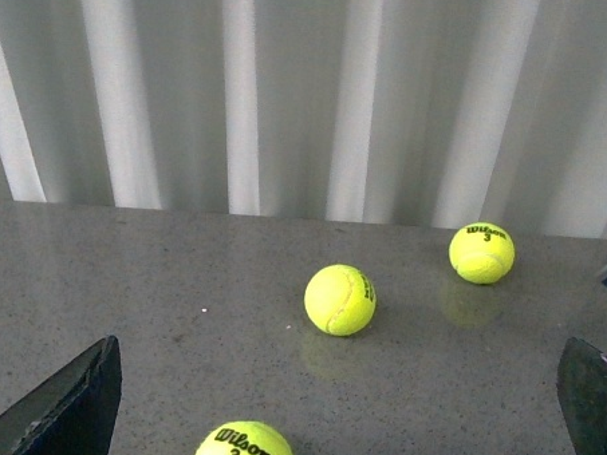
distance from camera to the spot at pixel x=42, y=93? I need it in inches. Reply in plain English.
Looking through the camera, the spot at pixel x=42, y=93 is about 25.6 inches away.
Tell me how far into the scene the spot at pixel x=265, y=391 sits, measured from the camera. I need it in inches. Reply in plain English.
In camera coordinates, the spot at pixel x=265, y=391 has a depth of 17.5 inches.
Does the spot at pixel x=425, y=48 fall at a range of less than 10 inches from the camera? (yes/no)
no
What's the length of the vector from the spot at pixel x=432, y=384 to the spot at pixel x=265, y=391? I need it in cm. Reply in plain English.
As the crow flies, the spot at pixel x=432, y=384 to the spot at pixel x=265, y=391 is 14.5 centimeters.
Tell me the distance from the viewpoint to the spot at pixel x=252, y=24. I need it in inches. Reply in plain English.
The depth of the spot at pixel x=252, y=24 is 23.0 inches.
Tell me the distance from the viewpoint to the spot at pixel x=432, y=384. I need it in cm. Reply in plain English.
The z-distance from the camera to the spot at pixel x=432, y=384 is 46.5 centimeters.
